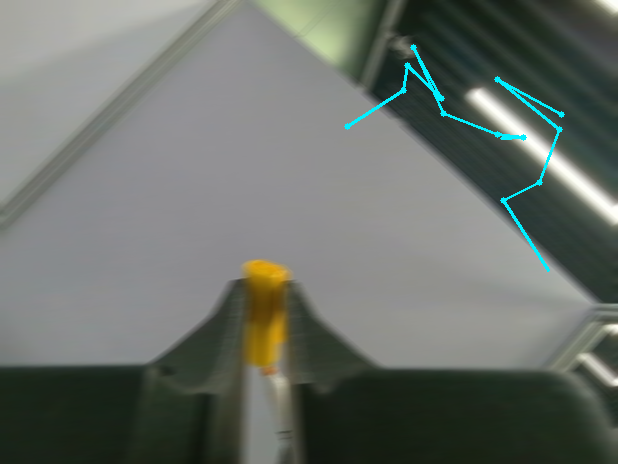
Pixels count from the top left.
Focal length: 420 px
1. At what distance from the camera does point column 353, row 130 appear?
It's roughly 909 mm from the lens.
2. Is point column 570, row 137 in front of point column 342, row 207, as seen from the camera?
No
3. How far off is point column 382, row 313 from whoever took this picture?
Maybe 859 mm.
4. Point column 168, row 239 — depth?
About 863 mm.
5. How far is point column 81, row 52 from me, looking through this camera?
Its depth is about 718 mm.
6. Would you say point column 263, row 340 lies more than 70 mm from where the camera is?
Yes
